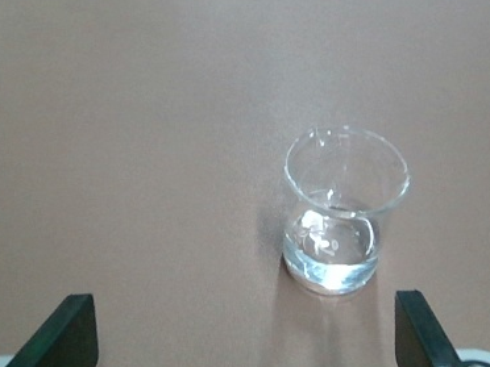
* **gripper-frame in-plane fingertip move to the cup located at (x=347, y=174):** Right by 44 mm, up by 20 mm.
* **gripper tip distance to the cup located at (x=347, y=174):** 100 mm.
